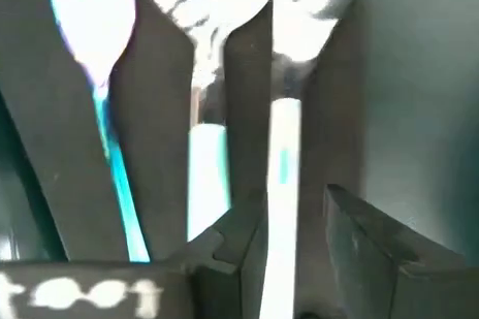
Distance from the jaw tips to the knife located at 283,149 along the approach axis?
0.010m
